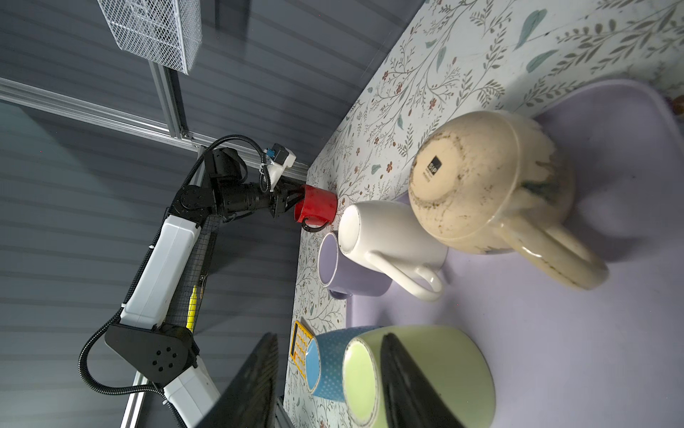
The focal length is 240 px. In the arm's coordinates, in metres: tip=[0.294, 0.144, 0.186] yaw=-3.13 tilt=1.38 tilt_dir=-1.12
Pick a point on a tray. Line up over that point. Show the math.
Tray: pixel (583, 352)
Where the gripper would land: (574, 361)
Error right in the image ~ 0.007 m
Error up in the image ~ 0.004 m
Image right, in the arm's axes = (cos(yaw), sin(yaw)) = (cos(-3.13), sin(-3.13)) = (-1.000, -0.012)
Image up, in the arm's axes = (-sin(yaw), cos(yaw)) = (0.012, -1.000)
Move = error right * image right + error up * image up = 0.007 * (-1.000, -0.012) + 0.004 * (0.012, -1.000) = (-0.007, -0.004) m
New position = tip + move = (0.294, 0.144) + (-0.007, -0.004) = (0.287, 0.140) m
Distance to move = sqrt((-0.007)**2 + (-0.004)**2) = 0.008 m
Lined up before the move (within 0.02 m)? 0.008 < 0.02, so yes
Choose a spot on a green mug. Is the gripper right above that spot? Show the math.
Green mug: pixel (447, 357)
Where the gripper would land: (574, 361)
Error right in the image ~ -0.068 m
Error up in the image ~ 0.008 m
Image right, in the arm's axes = (cos(yaw), sin(yaw)) = (cos(-3.13), sin(-3.13)) = (-1.000, -0.012)
Image up, in the arm's axes = (-sin(yaw), cos(yaw)) = (0.012, -1.000)
Move = error right * image right + error up * image up = -0.068 * (-1.000, -0.012) + 0.008 * (0.012, -1.000) = (0.068, -0.007) m
New position = tip + move = (0.294, 0.144) + (0.068, -0.007) = (0.362, 0.137) m
Distance to move = sqrt(0.068**2 + (-0.007)**2) = 0.068 m
Lined up (within 0.02 m)? 0.068 >= 0.02, so no
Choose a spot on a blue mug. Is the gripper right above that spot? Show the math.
Blue mug: pixel (324, 357)
Where the gripper would land: (574, 361)
Error right in the image ~ -0.184 m
Error up in the image ~ 0.017 m
Image right, in the arm's axes = (cos(yaw), sin(yaw)) = (cos(-3.13), sin(-3.13)) = (-1.000, -0.012)
Image up, in the arm's axes = (-sin(yaw), cos(yaw)) = (0.012, -1.000)
Move = error right * image right + error up * image up = -0.184 * (-1.000, -0.012) + 0.017 * (0.012, -1.000) = (0.184, -0.015) m
New position = tip + move = (0.294, 0.144) + (0.184, -0.015) = (0.478, 0.129) m
Distance to move = sqrt(0.184**2 + (-0.015)**2) = 0.185 m
Lined up (within 0.02 m)? 0.185 >= 0.02, so no
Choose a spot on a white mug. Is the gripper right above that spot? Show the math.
White mug: pixel (383, 238)
Where the gripper would land: (574, 361)
Error right in the image ~ -0.072 m
Error up in the image ~ 0.103 m
Image right, in the arm's axes = (cos(yaw), sin(yaw)) = (cos(-3.13), sin(-3.13)) = (-1.000, -0.012)
Image up, in the arm's axes = (-sin(yaw), cos(yaw)) = (0.012, -1.000)
Move = error right * image right + error up * image up = -0.072 * (-1.000, -0.012) + 0.103 * (0.012, -1.000) = (0.073, -0.102) m
New position = tip + move = (0.294, 0.144) + (0.073, -0.102) = (0.367, 0.042) m
Distance to move = sqrt(0.073**2 + (-0.102)**2) = 0.125 m
Lined up (within 0.02 m)? 0.125 >= 0.02, so no
